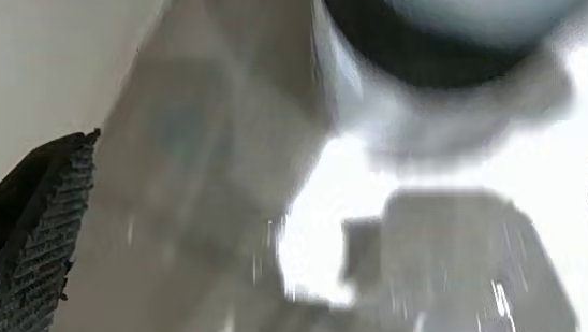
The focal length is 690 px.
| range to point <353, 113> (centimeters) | 29.9 |
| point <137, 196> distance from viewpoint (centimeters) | 30.0 |
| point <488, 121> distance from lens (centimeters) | 29.9 |
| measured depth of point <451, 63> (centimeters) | 15.3 |
